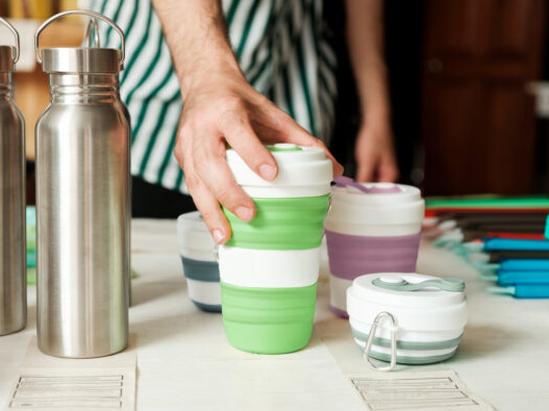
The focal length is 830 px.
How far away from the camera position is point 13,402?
0.62 metres

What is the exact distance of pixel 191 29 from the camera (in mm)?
1006

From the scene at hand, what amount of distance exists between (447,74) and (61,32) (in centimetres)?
325

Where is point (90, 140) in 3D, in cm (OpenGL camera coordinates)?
(-16, 5, -69)

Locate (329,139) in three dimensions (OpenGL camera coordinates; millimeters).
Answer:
(115, 137, -1730)

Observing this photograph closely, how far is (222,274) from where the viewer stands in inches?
29.6

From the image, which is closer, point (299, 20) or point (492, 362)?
point (492, 362)

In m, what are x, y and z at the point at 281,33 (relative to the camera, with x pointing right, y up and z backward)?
(0.01, 0.33, -1.59)

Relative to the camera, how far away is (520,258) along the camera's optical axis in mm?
1043

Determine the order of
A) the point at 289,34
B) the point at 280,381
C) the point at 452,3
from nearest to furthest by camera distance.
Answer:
the point at 280,381 → the point at 289,34 → the point at 452,3

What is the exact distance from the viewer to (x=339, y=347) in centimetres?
78

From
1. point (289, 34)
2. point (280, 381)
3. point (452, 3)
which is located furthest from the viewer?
point (452, 3)

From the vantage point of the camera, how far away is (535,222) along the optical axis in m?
1.17

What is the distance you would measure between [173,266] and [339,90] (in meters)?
0.73

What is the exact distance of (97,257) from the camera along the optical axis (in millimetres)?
703

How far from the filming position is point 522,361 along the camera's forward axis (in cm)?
77

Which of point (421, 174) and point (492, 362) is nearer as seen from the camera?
point (492, 362)

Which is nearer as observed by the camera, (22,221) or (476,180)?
(22,221)

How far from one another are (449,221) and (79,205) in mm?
715

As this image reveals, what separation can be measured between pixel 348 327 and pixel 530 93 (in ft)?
15.1

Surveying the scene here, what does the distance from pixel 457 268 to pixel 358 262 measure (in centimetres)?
32

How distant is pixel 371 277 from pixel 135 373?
0.23 meters

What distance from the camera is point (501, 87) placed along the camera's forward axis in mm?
5281
